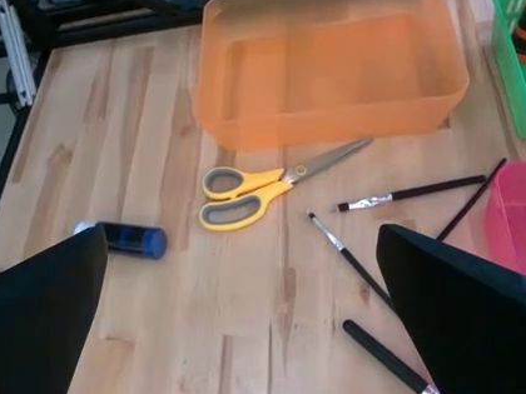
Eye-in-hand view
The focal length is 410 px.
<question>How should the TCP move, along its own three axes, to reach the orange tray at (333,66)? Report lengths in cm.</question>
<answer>13.0 centimetres to the right; 0.9 centimetres up; 39.9 centimetres forward.</answer>
